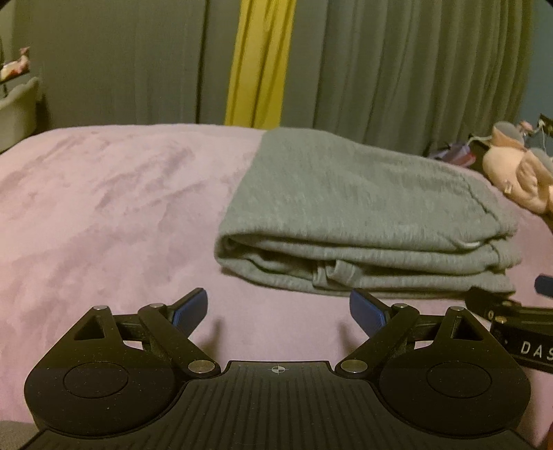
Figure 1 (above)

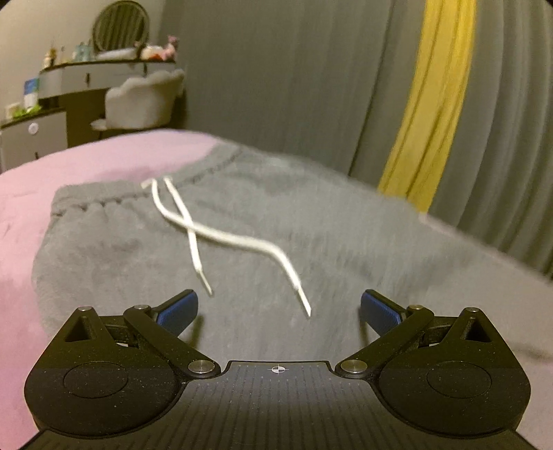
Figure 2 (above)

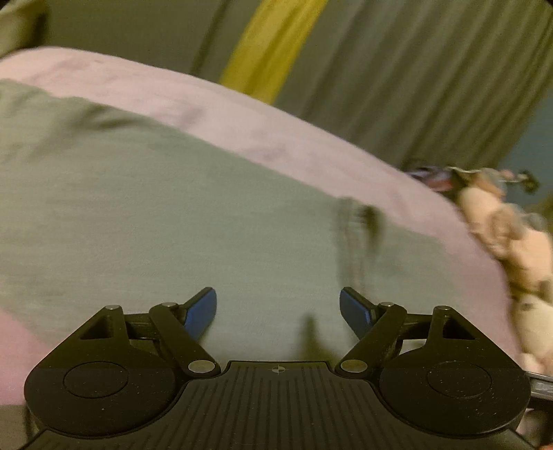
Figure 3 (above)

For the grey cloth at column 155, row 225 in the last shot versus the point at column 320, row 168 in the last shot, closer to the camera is the grey cloth at column 155, row 225 in the last shot.
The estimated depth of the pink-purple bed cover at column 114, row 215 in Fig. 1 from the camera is 26 centimeters.
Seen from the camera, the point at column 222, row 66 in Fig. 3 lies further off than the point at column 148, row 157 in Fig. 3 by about 74 centimeters.
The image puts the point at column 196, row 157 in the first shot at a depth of 38 centimeters.
